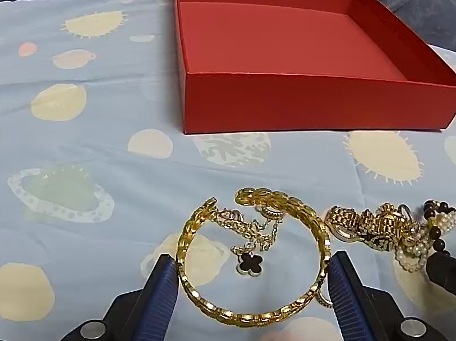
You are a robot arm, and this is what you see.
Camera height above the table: 16.3cm.
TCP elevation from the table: 4.2cm.
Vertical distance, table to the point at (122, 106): 0.0cm.
